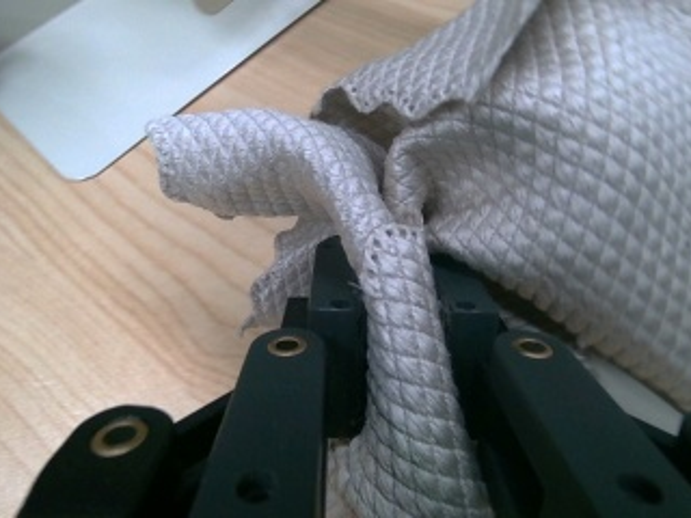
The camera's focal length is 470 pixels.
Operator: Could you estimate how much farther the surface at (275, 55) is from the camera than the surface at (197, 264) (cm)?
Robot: 3.8
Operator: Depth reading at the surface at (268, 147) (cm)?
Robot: 9.0
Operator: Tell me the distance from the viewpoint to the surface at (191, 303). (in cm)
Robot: 13.1
